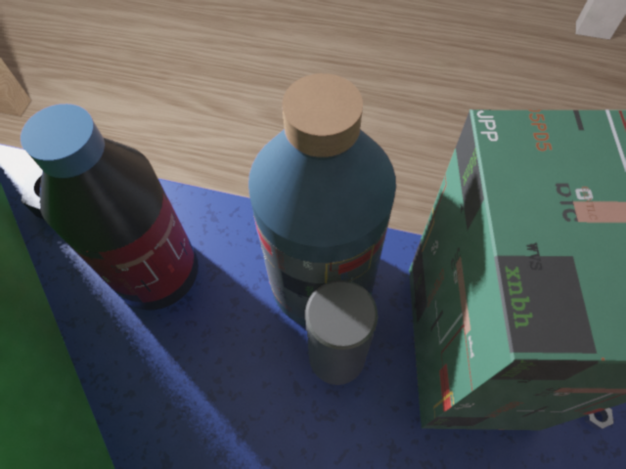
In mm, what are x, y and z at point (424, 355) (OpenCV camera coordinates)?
(63, 67, 284)

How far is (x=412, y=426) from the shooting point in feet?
0.967

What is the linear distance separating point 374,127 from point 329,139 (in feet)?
3.383

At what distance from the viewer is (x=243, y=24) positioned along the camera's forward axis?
1.351 m

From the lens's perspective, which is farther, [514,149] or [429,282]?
[429,282]

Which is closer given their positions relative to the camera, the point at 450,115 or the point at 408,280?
the point at 408,280

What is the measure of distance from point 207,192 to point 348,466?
206 millimetres

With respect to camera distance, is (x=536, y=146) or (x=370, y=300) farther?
(x=370, y=300)

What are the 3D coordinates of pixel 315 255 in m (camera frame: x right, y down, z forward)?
(0.001, 0.009, 0.227)

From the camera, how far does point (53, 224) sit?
24.2 centimetres

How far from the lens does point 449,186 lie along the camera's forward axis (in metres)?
0.232

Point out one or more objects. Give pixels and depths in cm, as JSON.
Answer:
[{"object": "bottle", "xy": [110, 208], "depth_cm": 23.6}, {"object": "box", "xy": [524, 273], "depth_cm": 16.7}]

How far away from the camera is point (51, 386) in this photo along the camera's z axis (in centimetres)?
26.2

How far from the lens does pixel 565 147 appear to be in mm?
190

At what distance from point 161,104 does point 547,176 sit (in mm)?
1172

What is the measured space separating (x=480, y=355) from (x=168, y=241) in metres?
0.177

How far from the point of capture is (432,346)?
26.4 centimetres

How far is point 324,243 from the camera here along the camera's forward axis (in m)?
0.218
